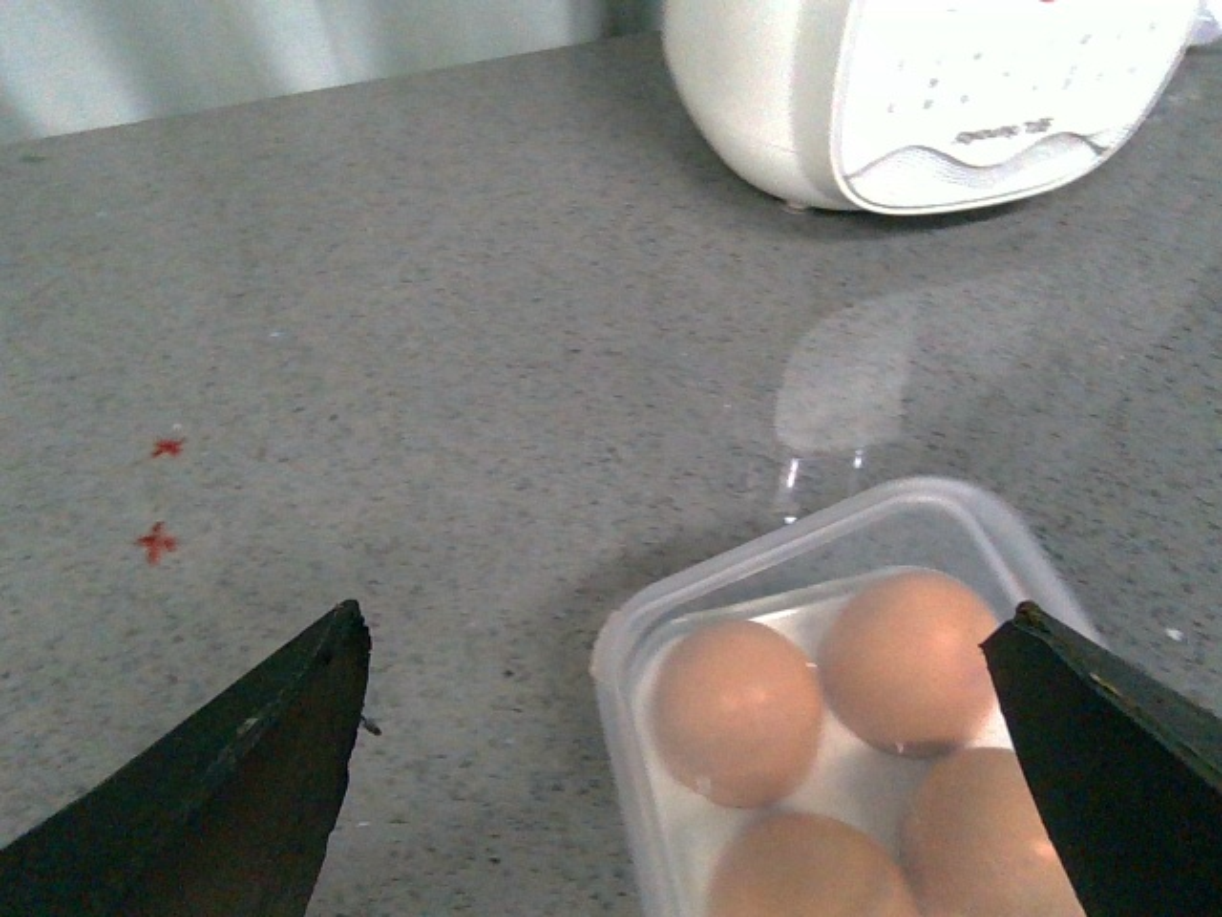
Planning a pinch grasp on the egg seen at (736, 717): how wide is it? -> 38mm
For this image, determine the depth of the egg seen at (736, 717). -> 166mm
